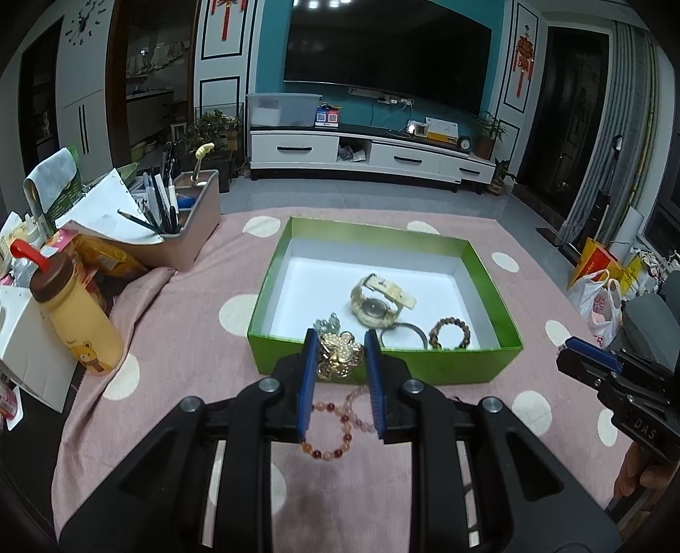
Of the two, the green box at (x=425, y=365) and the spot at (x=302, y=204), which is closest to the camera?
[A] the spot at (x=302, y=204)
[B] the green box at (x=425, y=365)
B

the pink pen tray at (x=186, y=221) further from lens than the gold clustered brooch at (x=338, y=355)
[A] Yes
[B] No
A

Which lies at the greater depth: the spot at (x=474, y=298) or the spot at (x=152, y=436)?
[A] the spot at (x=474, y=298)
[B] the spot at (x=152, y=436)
A

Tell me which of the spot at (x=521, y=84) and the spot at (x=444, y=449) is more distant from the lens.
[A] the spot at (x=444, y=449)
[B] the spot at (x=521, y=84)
B

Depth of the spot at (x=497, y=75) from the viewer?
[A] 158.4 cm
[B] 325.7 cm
A

